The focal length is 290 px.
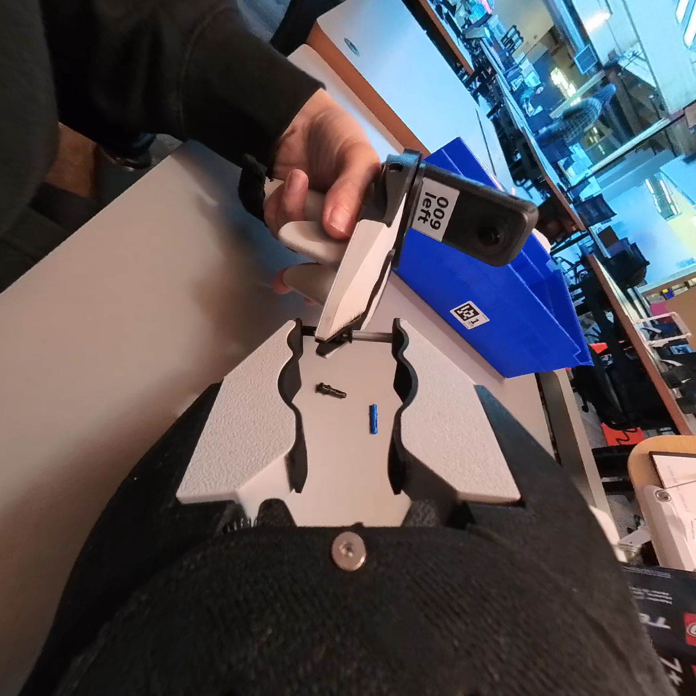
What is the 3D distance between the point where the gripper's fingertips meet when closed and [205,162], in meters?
0.196

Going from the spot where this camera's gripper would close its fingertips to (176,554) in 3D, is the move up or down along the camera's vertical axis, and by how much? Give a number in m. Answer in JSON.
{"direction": "down", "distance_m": 0.051}

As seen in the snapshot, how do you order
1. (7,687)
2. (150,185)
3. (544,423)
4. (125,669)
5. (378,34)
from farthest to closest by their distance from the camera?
1. (378,34)
2. (544,423)
3. (150,185)
4. (7,687)
5. (125,669)

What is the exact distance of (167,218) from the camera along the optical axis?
19.7 cm

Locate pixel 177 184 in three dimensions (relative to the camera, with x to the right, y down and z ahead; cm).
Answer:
(-12.4, -11.9, 21.3)

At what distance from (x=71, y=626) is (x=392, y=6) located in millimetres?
1483

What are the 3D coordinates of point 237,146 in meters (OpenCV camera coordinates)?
(-0.077, -0.141, 0.204)

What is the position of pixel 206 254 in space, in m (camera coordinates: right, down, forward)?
(-0.099, -0.066, 0.206)

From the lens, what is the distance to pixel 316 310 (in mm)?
251

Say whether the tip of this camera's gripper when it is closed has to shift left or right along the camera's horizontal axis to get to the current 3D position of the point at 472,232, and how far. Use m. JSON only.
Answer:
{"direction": "right", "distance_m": 0.090}

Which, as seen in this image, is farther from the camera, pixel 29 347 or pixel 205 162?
pixel 205 162

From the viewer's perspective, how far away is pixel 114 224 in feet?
0.572

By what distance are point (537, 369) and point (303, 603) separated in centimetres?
44.3

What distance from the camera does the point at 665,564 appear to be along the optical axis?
0.284 metres

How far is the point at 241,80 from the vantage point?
0.183 meters

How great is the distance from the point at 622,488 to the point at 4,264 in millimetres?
2247

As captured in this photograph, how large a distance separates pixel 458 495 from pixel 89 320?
183mm

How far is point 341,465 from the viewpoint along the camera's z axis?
207mm

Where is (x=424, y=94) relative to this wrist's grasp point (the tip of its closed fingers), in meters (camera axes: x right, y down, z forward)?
(0.196, -0.638, 0.598)

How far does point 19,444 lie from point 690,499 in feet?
1.755

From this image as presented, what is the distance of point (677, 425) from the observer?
1.225 meters

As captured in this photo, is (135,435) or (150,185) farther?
(150,185)

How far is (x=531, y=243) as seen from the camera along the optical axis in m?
0.467

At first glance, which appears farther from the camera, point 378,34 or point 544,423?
point 378,34

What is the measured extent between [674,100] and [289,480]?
24.362ft

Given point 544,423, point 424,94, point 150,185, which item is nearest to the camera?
point 150,185

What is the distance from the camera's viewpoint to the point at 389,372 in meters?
0.279
